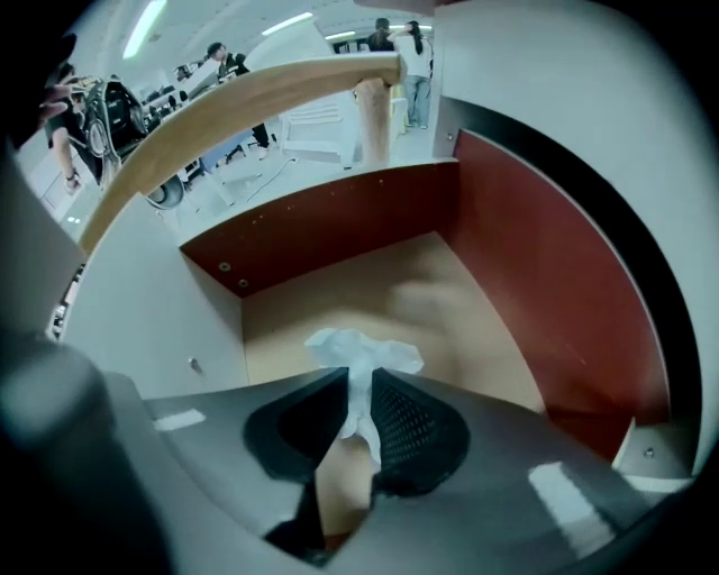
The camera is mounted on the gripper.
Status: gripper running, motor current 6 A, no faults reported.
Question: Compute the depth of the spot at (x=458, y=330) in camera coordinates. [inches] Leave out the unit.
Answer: 6

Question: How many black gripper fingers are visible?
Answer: Two fingers

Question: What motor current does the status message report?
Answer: 6 A

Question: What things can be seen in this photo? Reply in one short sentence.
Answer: A black-fingered gripper, a crumpled white tissue-like item, an open drawer with a wooden handle, and people in a room behind it.

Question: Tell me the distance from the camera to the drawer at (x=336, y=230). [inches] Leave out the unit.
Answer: 6

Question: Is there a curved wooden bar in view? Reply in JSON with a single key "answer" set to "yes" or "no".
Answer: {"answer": "yes"}

